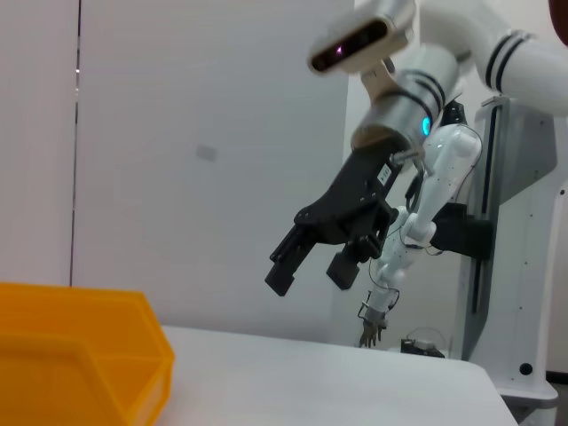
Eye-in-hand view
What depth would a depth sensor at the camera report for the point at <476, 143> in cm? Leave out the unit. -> 178.4
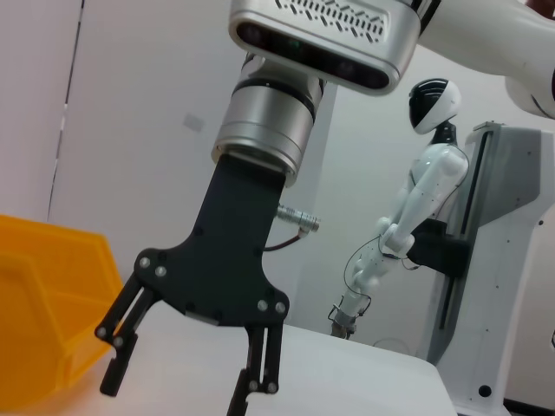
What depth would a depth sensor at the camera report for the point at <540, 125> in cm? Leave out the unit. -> 249.4
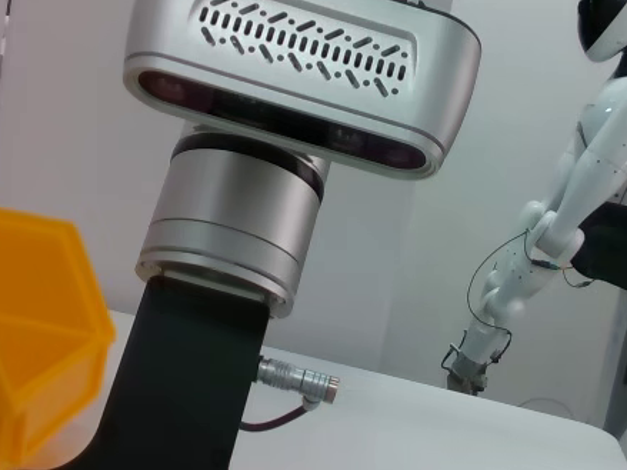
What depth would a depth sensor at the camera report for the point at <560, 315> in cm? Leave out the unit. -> 223.2
